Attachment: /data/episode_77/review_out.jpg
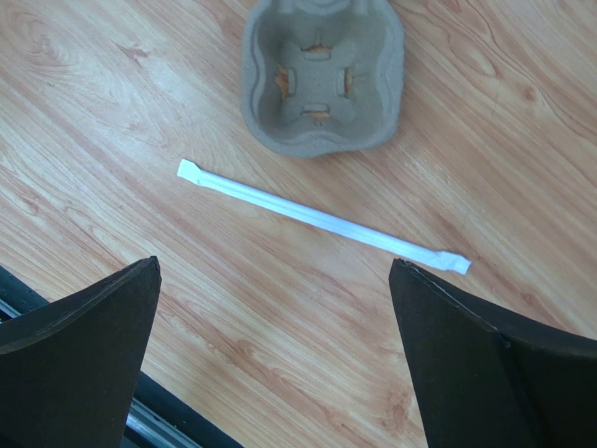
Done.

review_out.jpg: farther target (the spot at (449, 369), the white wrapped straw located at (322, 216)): the white wrapped straw located at (322, 216)
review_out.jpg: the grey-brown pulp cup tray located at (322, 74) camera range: 29.5 cm
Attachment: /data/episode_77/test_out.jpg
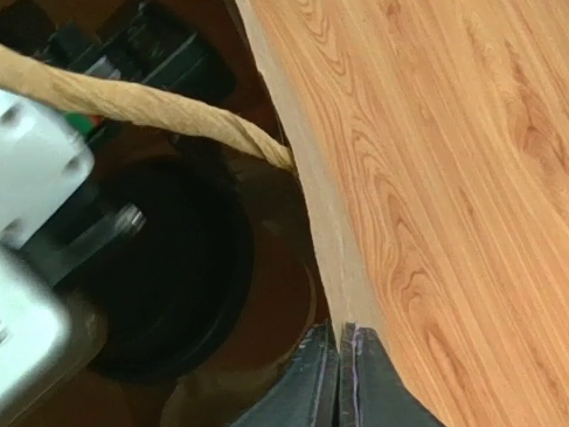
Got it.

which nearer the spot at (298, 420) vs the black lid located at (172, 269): the spot at (298, 420)
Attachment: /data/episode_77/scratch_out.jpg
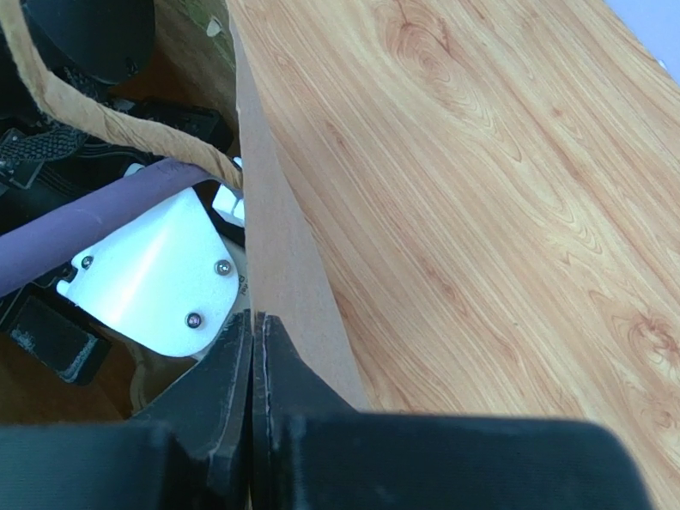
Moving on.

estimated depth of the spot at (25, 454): 3.0 cm
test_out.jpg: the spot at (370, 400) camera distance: 10.0 cm
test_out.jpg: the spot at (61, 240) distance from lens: 13.2 cm
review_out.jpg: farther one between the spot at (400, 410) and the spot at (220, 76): the spot at (400, 410)
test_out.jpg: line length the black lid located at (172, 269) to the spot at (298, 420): 17.0 cm
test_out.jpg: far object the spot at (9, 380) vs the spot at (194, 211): the spot at (194, 211)
